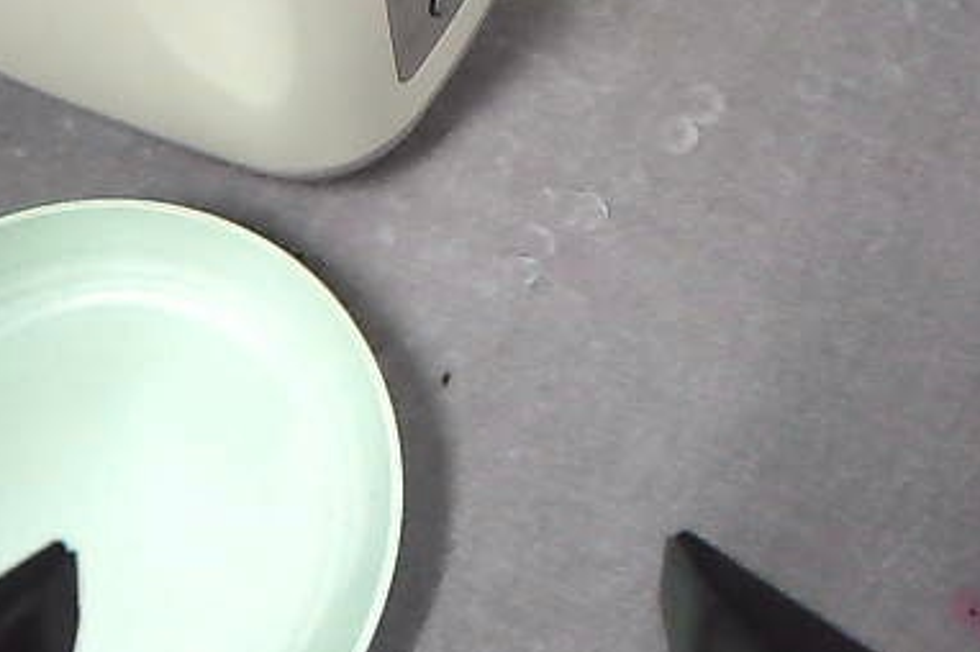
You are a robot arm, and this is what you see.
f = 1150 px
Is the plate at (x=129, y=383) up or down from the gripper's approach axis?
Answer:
Go down.
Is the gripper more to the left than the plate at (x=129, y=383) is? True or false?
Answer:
false
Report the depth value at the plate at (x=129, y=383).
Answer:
Its depth is about 37.1cm.
